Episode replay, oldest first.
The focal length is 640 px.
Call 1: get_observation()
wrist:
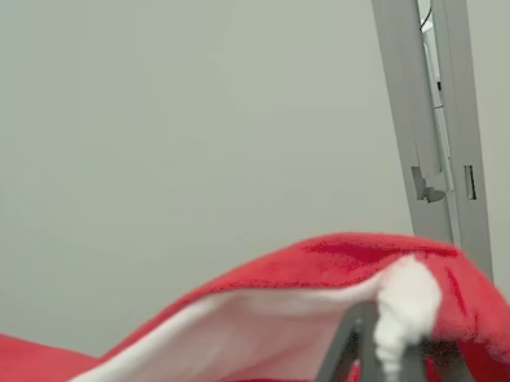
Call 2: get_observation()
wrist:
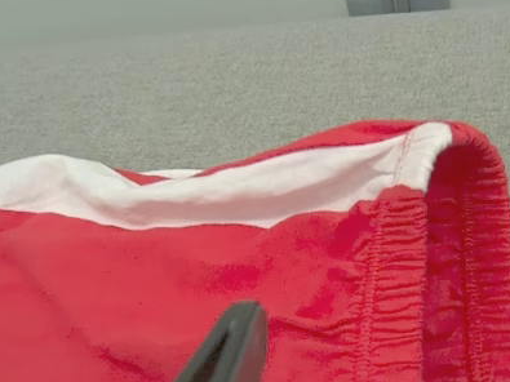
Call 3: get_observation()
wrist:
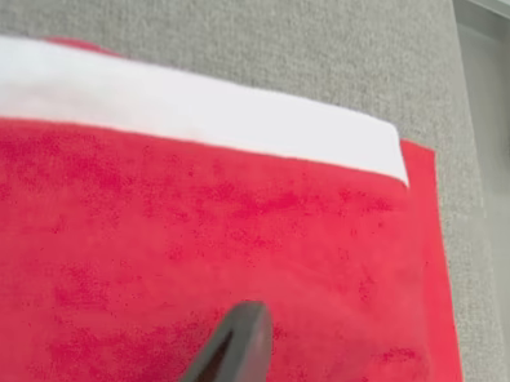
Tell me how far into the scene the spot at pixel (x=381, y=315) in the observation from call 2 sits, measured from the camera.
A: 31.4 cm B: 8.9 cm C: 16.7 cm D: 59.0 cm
C
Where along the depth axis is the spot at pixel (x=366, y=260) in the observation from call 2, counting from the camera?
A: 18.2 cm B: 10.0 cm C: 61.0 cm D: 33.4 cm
A
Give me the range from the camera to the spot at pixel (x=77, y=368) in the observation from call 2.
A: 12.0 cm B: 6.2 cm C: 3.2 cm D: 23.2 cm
D
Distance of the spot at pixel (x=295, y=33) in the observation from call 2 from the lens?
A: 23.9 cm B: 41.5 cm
B
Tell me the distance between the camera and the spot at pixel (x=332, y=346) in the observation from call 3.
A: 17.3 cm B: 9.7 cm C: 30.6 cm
A
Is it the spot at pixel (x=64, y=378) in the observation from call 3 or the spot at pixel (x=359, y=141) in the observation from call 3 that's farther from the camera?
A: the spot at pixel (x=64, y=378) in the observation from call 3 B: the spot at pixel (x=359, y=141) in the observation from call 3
B
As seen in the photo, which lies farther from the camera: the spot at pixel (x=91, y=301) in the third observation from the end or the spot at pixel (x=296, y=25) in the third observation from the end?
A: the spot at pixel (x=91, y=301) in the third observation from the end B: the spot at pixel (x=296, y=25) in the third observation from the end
A
